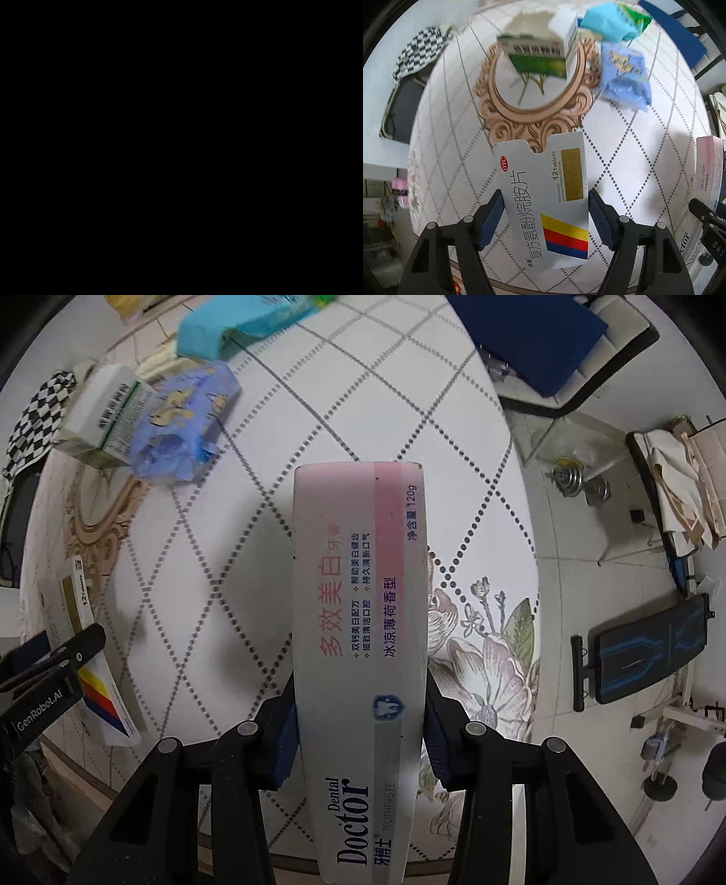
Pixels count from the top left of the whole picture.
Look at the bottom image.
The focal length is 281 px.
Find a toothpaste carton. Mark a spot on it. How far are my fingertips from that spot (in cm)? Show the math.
Where the fingertips would meet: pixel (363, 680), depth: about 12.9 cm
Toothpaste carton: pixel (357, 658), depth: about 8.5 cm
Ahead = object depth - fingertip depth = 8.5 - 12.9 = -4.4 cm
Right of the fingertips: about -0.2 cm
Down from the fingertips: about -2.0 cm
Total distance = sqrt(ahead^2 + right^2 + down^2) = sqrt((-4.4)^2 + (-0.2)^2 + (-2.0)^2) = 4.8 cm
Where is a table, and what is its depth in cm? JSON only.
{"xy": [282, 430], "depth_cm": 14.9}
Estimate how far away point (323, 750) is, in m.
0.087
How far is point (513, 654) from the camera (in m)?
0.136
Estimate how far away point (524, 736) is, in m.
0.134
